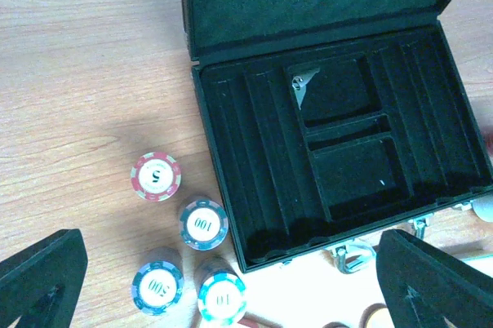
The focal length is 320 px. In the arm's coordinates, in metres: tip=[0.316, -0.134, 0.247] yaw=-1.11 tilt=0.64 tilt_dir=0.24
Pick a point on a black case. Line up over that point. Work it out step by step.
Black case: pixel (326, 18)
Going straight down, the gripper lands at: (196, 214)
Gap right in the picture: about 0.132 m
Gap up in the picture: about 0.196 m
Picture right, in the arm's axes = (cos(yaw), sin(yaw)) = (cos(-1.11), sin(-1.11)) = (0.445, -0.896)
Picture up, in the arm's axes = (-sin(yaw), cos(yaw)) = (0.896, 0.445)
Move = gap right * picture right + gap up * picture up = 0.132 * (0.445, -0.896) + 0.196 * (0.896, 0.445) = (0.234, -0.031) m
Target = tip + move = (0.316, -0.134) + (0.234, -0.031) = (0.550, -0.165) m
Length of the move = sqrt(0.234^2 + (-0.031)^2) = 0.236 m
Lined up already (within 0.02 m)? 0.236 >= 0.02, so no
